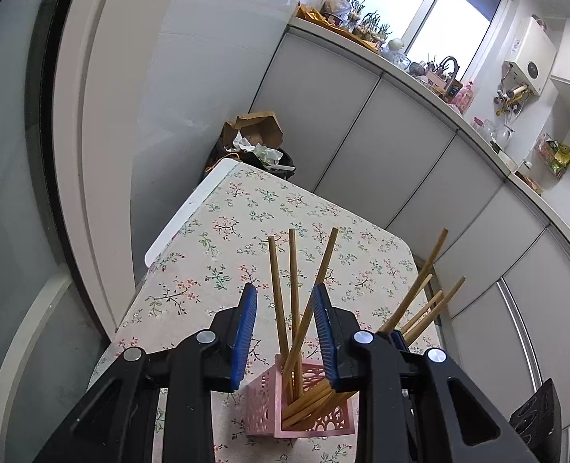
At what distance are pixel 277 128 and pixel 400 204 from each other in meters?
0.65

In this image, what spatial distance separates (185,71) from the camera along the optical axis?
0.35m

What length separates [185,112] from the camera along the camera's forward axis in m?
0.45

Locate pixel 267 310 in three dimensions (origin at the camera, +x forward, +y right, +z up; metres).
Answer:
(0.344, -0.026, -0.115)

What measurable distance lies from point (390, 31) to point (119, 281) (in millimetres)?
1726

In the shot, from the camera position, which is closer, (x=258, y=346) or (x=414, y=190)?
(x=258, y=346)

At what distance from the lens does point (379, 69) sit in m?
0.72

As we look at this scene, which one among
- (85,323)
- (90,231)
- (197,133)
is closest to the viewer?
(90,231)

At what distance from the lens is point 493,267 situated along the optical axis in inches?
30.57

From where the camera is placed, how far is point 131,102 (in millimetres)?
119

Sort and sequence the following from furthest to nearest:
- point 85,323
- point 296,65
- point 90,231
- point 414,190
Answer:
point 414,190 → point 296,65 → point 85,323 → point 90,231

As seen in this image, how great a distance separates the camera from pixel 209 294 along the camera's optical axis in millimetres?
320

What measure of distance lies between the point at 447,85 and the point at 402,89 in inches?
26.36

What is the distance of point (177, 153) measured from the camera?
1.696 feet

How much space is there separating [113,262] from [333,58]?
93.0 centimetres

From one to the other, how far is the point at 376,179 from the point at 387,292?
64.1 centimetres

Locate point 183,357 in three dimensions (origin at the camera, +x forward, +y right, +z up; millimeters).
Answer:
(65, -32, -39)

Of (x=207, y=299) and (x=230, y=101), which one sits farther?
(x=230, y=101)

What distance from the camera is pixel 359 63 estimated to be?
2.381ft

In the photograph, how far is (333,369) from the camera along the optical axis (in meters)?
0.07

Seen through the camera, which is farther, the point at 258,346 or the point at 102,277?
the point at 258,346

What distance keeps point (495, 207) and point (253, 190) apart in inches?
44.86

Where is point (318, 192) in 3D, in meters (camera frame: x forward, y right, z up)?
(1.080, 0.147, 0.174)
